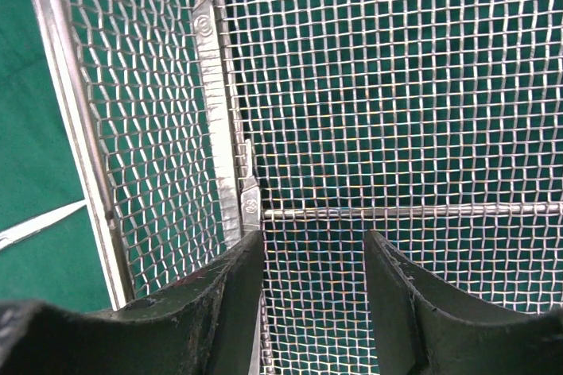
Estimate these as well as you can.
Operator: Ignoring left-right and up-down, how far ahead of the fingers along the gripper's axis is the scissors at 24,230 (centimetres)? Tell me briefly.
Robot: 2.3 centimeters or so.
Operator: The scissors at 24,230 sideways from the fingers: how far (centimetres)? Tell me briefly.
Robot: It's 15.7 centimeters to the left.
